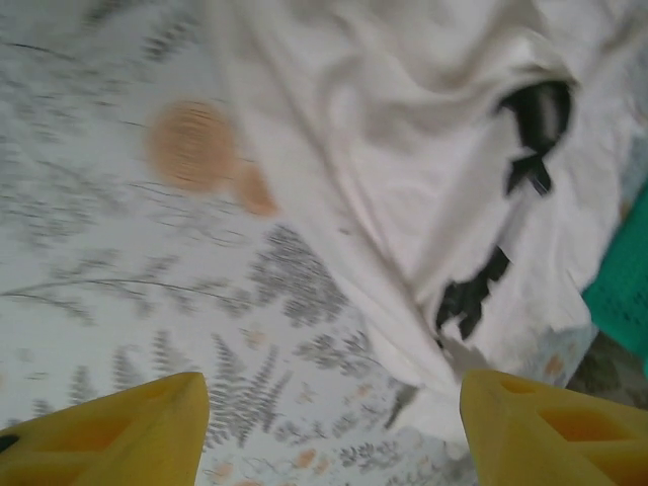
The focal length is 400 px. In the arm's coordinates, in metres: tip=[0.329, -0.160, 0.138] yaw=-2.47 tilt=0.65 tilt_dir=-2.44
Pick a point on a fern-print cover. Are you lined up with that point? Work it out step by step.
Fern-print cover: pixel (136, 282)
Spot straight below the gripper: (173, 232)
Offset right in the picture ≈ -0.020 m
Offset up in the picture ≈ -0.021 m
Picture right, in the arm's axes = (cos(yaw), sin(yaw)) = (cos(-2.47), sin(-2.47)) = (-0.783, -0.622)
Picture up, in the arm's axes = (-sin(yaw), cos(yaw)) = (0.622, -0.783)
Move = offset right × picture right + offset up × picture up = -0.020 × (-0.783, -0.622) + (-0.021) × (0.622, -0.783) = (0.003, 0.029) m
New position = tip + move = (0.329, -0.160) + (0.003, 0.029) = (0.332, -0.131) m
Length of the move = √(0.003² + 0.029²) = 0.029 m
Lined up (within 0.02 m)? 0.029 ≥ 0.02, so no
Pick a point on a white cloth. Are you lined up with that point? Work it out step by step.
White cloth: pixel (366, 100)
Spot straight below the gripper: (173, 232)
Offset right in the picture ≈ 0.115 m
Offset up in the picture ≈ 0.050 m
Picture right, in the arm's axes = (cos(yaw), sin(yaw)) = (cos(-2.47), sin(-2.47)) = (-0.783, -0.622)
Picture up, in the arm's axes = (-sin(yaw), cos(yaw)) = (0.622, -0.783)
Move = offset right × picture right + offset up × picture up = 0.115 × (-0.783, -0.622) + 0.050 × (0.622, -0.783) = (-0.059, -0.111) m
New position = tip + move = (0.329, -0.160) + (-0.059, -0.111) = (0.270, -0.271) m
Length of the move = √((-0.059)² + (-0.111)²) = 0.126 m
Lined up (within 0.02 m)? 0.126 ≥ 0.02, so no
